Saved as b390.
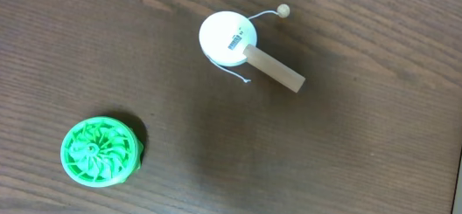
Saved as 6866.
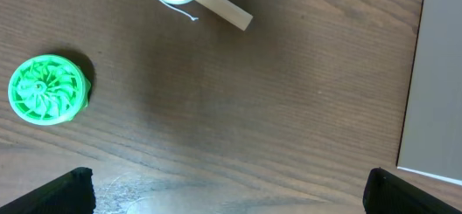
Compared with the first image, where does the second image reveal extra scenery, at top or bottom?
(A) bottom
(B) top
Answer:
A
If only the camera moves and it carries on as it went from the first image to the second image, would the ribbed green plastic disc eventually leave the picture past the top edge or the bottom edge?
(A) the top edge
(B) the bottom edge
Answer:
A
